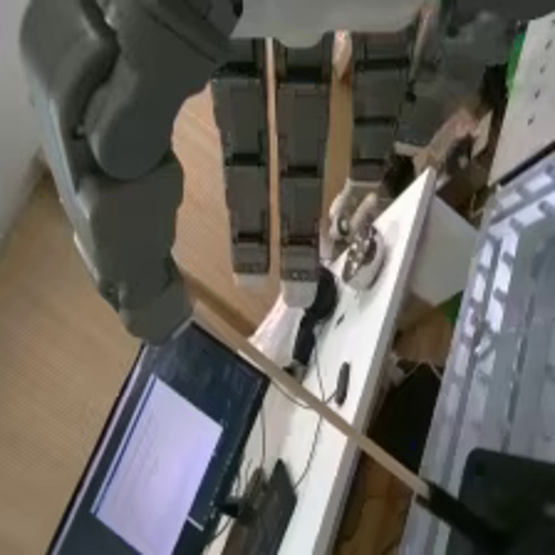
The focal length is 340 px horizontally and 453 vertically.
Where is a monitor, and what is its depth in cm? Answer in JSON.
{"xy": [162, 467], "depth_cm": 82.6}
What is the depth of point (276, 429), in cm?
95.1
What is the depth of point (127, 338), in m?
2.504
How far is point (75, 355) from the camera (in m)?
2.395
